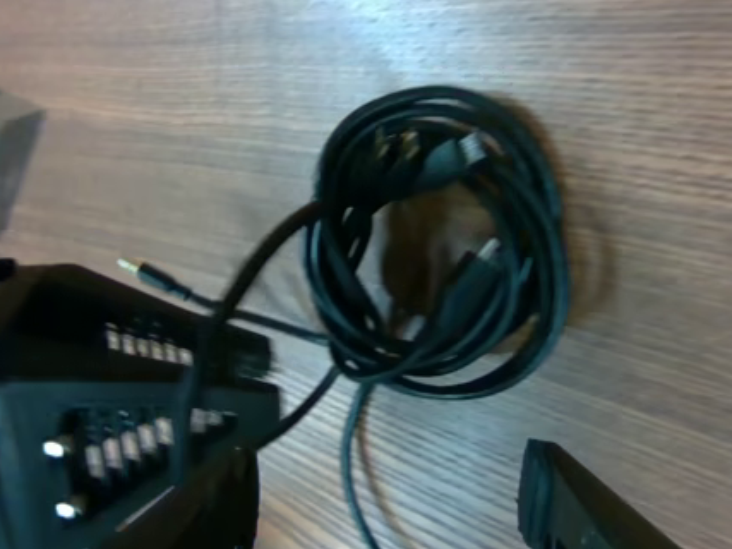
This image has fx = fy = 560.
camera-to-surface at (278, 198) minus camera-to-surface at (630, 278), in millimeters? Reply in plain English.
Relative to the surface at (630, 278), the surface at (278, 198) is further back by 99 mm.
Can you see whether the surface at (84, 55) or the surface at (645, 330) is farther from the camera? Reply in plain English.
In terms of distance to the camera, between the surface at (84, 55) and the surface at (645, 330) the larger belongs to the surface at (84, 55).
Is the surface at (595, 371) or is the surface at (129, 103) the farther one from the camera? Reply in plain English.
Ranking the surface at (595, 371) and the surface at (129, 103) by depth, the farther comes out as the surface at (129, 103).
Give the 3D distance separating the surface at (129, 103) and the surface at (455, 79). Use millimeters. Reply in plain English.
The real-world distance between the surface at (129, 103) and the surface at (455, 79) is approximately 233 mm.
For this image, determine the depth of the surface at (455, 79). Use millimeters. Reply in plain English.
The surface at (455, 79) is at a depth of 221 mm.
